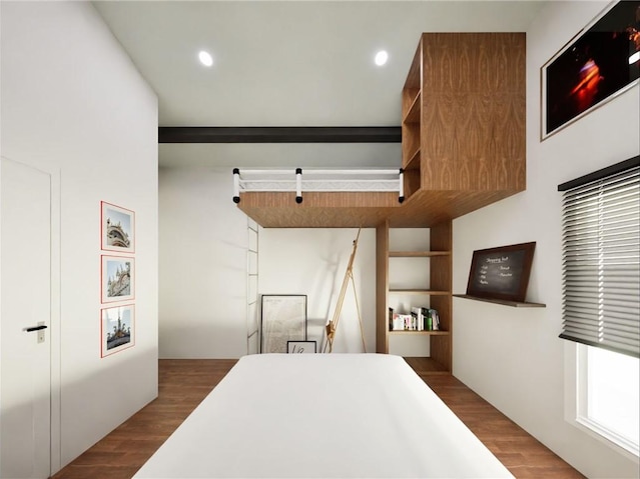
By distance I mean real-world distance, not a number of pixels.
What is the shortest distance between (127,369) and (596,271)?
3322 millimetres

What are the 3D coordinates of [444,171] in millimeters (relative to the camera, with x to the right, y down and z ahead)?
(925, -508, 2267)

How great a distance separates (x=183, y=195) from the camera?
438cm

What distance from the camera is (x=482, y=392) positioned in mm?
2886

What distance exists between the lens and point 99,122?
7.23 feet

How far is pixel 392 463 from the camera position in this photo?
1.02 m

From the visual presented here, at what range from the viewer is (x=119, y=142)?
242cm

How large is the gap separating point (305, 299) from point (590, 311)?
3.17 metres

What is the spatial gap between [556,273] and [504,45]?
174cm

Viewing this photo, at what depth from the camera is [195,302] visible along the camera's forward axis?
14.2 feet

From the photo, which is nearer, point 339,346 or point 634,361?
point 634,361

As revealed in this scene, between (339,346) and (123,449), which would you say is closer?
(123,449)

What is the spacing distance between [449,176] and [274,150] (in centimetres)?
236

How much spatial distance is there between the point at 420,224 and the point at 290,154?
195cm

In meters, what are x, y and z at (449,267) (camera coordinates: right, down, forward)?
(1.54, 0.33, 3.63)

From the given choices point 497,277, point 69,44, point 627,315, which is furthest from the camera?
point 497,277

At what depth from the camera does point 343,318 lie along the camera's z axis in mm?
4348

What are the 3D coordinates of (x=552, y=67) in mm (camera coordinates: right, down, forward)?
(1571, -1165, 2059)

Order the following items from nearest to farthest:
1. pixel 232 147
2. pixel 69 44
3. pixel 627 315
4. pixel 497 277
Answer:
pixel 627 315, pixel 69 44, pixel 497 277, pixel 232 147

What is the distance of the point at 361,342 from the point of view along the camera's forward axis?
4.33m

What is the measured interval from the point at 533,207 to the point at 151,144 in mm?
3281

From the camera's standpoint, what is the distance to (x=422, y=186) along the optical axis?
2285 mm
